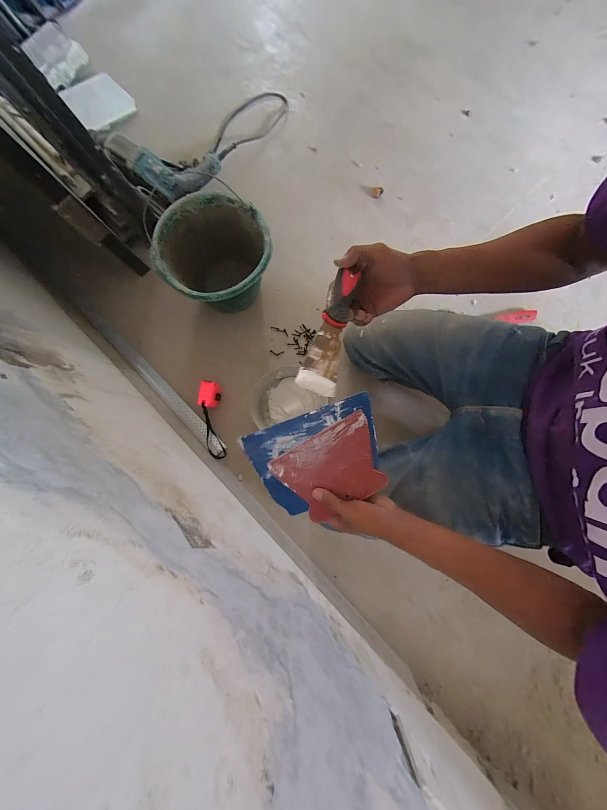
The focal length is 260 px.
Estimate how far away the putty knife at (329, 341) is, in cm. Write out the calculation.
Opposite edges: (341, 268), (314, 393)
True size parallel to the image plane ~ 16.4 cm
Size in the image = sqrt((341 - 314)**2 + (393 - 268)**2) = 128 px
Distance from the camera = focal length * true size / size in the image = 260 * 16.4 / 128 = 33.3 cm
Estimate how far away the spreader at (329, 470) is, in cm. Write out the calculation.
Opposite edges: (270, 473), (365, 416)
True size parallel to the image plane ~ 17.5 cm
Size in the image = sqrt((365 - 270)**2 + (473 - 416)**2) = 111 px
Distance from the camera = focal length * true size / size in the image = 260 * 17.5 / 111 = 41.0 cm
